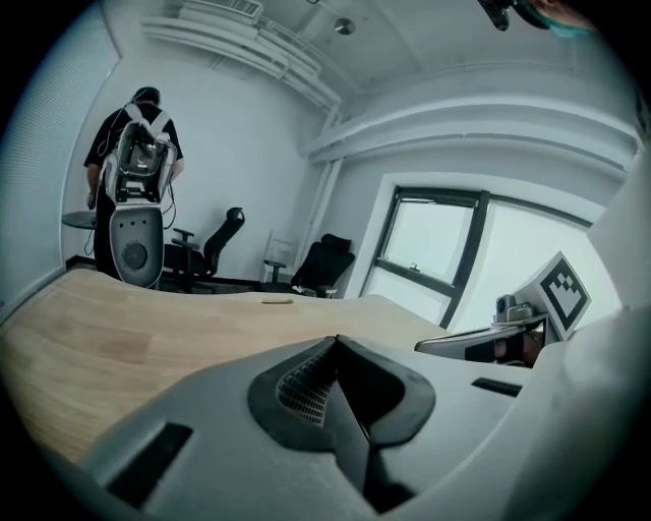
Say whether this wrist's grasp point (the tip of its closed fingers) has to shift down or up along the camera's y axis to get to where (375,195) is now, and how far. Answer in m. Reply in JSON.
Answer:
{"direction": "up", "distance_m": 0.728}

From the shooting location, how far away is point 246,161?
151.4 centimetres

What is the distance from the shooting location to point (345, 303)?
2.179 ft

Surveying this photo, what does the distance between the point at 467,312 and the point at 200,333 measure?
1606mm

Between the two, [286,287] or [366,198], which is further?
[366,198]

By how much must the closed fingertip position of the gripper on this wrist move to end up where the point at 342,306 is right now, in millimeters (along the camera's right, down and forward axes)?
(41, 136, 510)

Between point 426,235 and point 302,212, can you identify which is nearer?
point 426,235

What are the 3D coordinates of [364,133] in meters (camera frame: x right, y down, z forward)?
(0.346, -1.291, 1.281)

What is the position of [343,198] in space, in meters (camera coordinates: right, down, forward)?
(0.163, -0.785, 1.859)

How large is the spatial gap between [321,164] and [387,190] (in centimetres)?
109.0

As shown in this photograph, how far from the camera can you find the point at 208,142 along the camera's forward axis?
1.175 m

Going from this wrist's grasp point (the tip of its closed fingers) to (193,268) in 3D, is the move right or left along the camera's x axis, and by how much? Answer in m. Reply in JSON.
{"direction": "left", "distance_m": 1.274}

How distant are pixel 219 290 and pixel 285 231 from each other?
1.144 m

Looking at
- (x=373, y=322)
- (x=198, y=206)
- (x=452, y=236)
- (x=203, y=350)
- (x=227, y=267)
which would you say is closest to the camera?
(x=203, y=350)

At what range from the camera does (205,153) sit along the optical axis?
1.205 m

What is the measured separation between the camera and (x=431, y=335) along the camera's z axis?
0.549m

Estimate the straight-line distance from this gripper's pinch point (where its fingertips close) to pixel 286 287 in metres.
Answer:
1.342

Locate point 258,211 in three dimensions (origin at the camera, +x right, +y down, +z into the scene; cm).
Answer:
(-90.4, -63.3, 179.7)

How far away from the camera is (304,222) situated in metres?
2.232

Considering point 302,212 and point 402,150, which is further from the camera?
point 302,212

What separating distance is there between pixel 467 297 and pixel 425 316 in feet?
1.339

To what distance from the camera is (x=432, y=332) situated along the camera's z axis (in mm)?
582

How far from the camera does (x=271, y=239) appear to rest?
197.0cm

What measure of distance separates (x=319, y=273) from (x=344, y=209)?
33.93 inches

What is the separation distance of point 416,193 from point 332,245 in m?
1.059

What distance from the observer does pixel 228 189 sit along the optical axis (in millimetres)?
1502

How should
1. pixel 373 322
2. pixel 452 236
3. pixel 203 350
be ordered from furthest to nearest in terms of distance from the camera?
pixel 452 236
pixel 373 322
pixel 203 350
